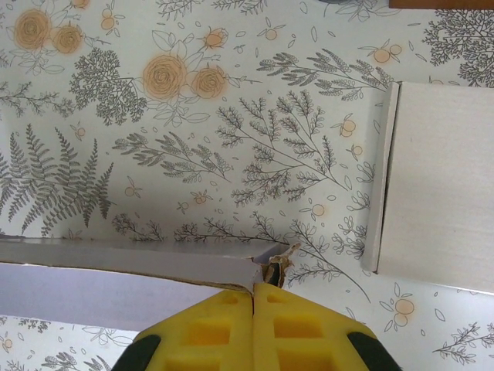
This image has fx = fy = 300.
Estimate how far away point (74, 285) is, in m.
0.098
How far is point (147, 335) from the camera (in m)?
0.063
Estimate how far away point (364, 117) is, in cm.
23.3
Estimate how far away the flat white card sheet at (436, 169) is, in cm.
19.3
